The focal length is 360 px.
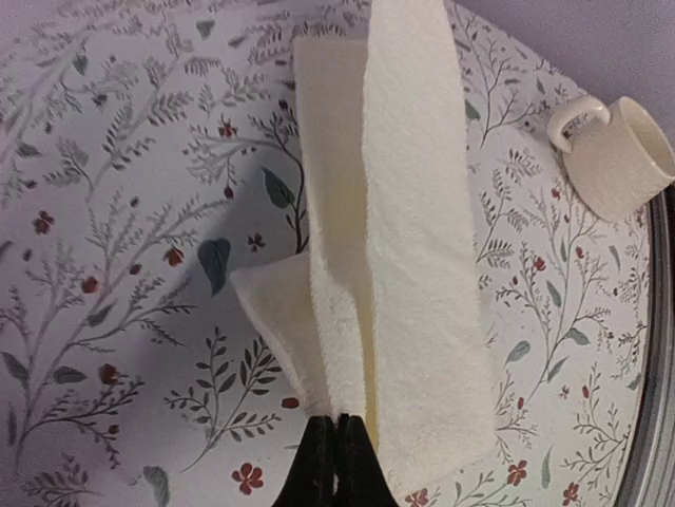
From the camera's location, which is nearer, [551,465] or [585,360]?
[551,465]

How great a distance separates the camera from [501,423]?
0.195 meters

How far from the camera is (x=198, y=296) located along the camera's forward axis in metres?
0.189

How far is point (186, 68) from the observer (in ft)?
0.817

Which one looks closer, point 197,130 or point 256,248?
point 256,248

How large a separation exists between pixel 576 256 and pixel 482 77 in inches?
7.86

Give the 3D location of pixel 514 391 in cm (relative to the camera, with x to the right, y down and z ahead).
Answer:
(11.8, 9.4, 20.4)

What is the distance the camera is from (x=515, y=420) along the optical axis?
0.196 metres

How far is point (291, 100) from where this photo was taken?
0.834 feet

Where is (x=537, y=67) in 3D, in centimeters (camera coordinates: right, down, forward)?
(25.8, -23.0, 36.6)

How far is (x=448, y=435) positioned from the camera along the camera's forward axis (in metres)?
0.172

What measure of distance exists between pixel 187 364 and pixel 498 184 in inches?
10.08

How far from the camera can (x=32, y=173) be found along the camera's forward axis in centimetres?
19.0

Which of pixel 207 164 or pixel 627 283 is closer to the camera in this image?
pixel 207 164

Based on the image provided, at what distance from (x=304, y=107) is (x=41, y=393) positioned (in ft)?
0.773

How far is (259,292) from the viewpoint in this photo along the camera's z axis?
18.5 cm

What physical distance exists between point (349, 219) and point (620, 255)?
0.946 feet
